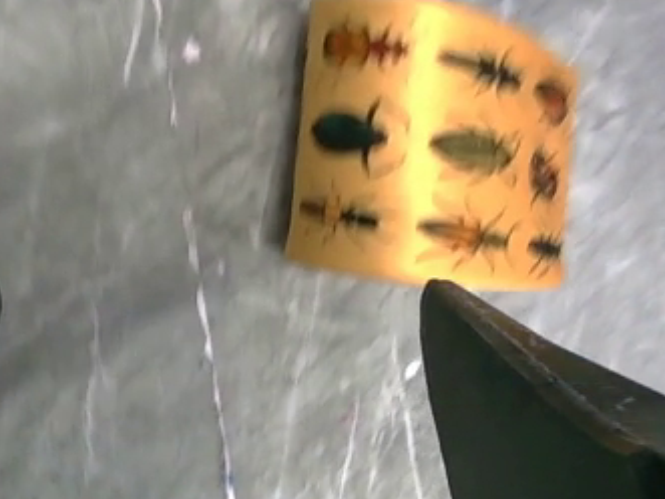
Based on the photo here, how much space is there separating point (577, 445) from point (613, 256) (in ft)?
1.054

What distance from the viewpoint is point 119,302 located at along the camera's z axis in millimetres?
202

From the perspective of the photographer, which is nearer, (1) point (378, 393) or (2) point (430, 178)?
(2) point (430, 178)

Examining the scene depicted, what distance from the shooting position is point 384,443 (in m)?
0.284

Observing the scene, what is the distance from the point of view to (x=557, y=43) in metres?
0.338

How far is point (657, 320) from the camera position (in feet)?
1.411

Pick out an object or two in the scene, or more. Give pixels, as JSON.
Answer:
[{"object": "tie roll", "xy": [430, 139]}]

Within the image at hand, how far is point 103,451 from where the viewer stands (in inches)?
8.03

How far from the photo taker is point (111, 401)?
0.670ft

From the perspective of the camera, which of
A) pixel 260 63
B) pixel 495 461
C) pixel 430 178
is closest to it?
pixel 495 461

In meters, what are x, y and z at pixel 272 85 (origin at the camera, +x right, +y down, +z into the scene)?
(-0.018, -0.049, 0.231)

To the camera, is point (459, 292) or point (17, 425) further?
point (17, 425)

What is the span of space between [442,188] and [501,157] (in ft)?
0.064

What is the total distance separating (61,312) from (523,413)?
0.127 m

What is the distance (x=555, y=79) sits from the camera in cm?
22.9

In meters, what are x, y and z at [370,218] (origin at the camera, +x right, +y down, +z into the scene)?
(0.009, -0.008, 0.202)

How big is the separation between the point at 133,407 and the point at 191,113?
81 millimetres

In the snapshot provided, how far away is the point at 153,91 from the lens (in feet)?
0.664
